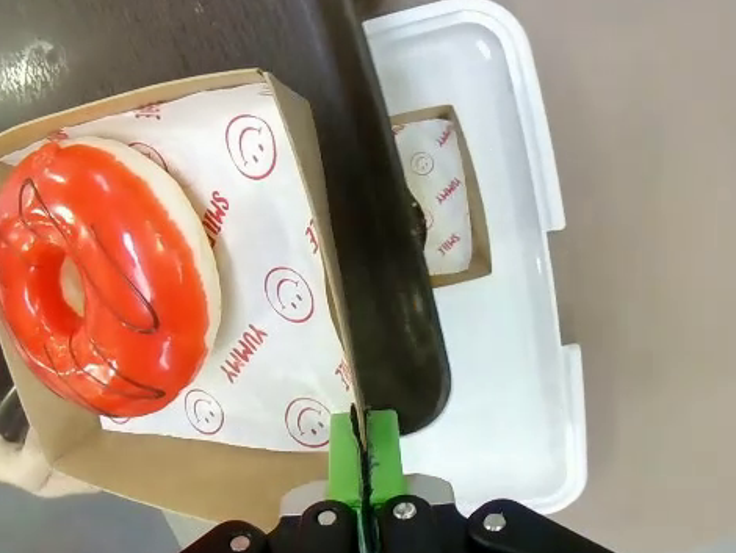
Estimate the true distance between the point at column 537, row 306 and the cardboard box at column 209, row 478. No need to be exact.
=> 13 in
How long would a straight line from the point at column 268, row 234 to the point at column 373, row 141 be? No need to be exact.
=> 2 in
The cardboard box at column 209, row 478 vs the point at column 287, row 107: is the first one farther from the camera?
=> yep
